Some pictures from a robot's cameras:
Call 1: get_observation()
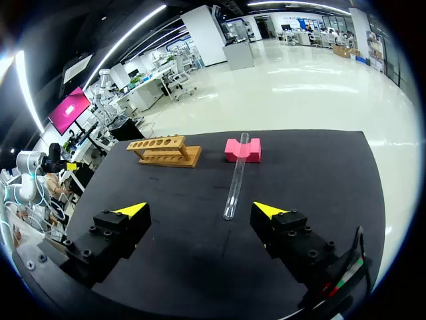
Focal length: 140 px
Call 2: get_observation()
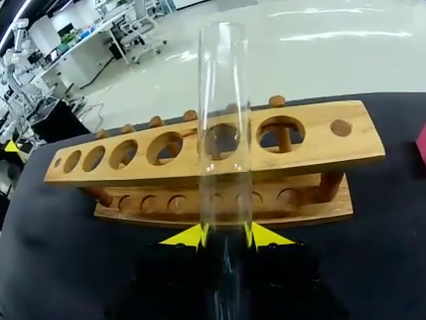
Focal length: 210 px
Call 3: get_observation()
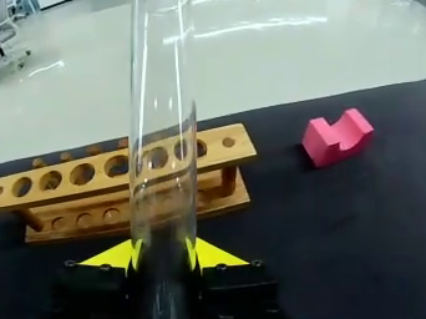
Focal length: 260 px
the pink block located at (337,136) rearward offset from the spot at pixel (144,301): 0.6 ft
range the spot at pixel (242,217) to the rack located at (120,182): 0.4 ft
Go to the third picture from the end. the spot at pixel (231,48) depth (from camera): 9.1 ft
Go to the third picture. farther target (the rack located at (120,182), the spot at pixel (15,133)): the spot at pixel (15,133)
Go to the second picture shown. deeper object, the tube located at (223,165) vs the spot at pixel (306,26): the spot at pixel (306,26)
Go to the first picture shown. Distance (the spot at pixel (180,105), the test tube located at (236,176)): 9.2 ft
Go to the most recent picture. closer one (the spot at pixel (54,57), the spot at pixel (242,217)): the spot at pixel (242,217)
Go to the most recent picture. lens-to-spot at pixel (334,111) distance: 1.2 ft
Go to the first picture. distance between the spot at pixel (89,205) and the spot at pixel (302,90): 9.3 ft
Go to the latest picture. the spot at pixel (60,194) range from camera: 0.6 ft
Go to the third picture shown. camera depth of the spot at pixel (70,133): 4.9 ft
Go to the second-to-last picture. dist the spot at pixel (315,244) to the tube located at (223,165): 0.3 ft
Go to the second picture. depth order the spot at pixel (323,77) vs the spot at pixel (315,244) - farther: the spot at pixel (323,77)
